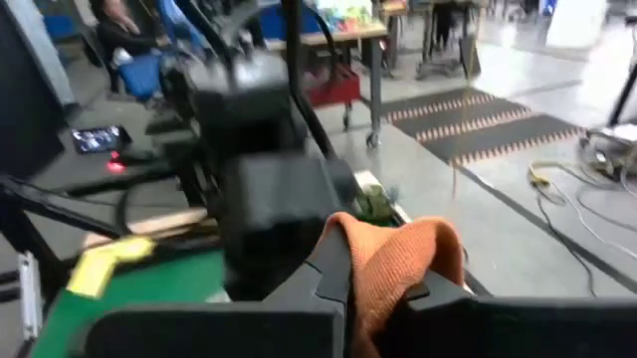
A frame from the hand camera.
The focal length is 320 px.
Query: Is point 569,112 nearer to the point the photo was taken from than point 525,165? True or false?
Result: False
Query: Can you tell how far point 574,237 is from the camera in m? Roughly is fine.
Result: Roughly 1.8 m from the viewpoint.
Query: Estimate depth: point 564,232. (in m) Roughly is fine.
Result: 1.9 m.
